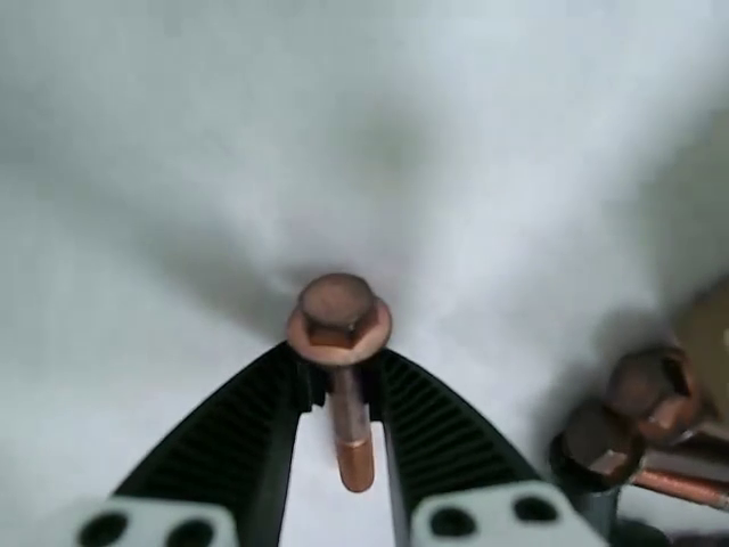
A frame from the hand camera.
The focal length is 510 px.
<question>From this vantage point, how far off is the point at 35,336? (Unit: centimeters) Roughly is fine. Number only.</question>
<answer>13</answer>
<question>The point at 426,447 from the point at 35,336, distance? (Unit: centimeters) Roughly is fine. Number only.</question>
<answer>10</answer>
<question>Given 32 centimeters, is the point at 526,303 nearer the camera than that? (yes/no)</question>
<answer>Yes.</answer>
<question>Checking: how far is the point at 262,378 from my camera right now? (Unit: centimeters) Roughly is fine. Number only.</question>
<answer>11</answer>
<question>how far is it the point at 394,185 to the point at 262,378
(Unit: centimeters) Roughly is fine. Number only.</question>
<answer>5</answer>
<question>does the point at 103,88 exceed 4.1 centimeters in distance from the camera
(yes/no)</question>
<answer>Yes.</answer>
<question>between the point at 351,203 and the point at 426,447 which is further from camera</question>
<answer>point at 351,203</answer>
